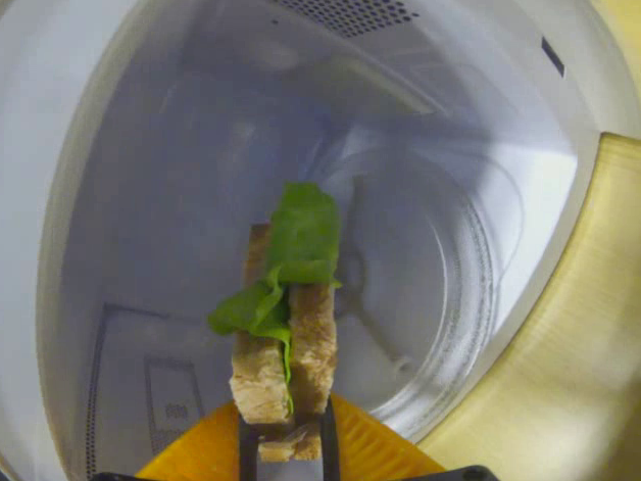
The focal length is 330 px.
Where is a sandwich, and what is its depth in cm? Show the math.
Position in the image: (279, 315)
Opposite edges: (208, 320), (334, 323)
Size in pixels = sqrt((334 - 208)^2 + (323 - 320)^2) = 126 px
Physical size ≈ 4.3 cm
Distance from the camera = focal length * physical size / size in pixels = 330 * 4.3 / 126 = 11.3 cm
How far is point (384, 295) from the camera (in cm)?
19.2
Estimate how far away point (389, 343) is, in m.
0.179
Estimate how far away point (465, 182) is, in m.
0.162
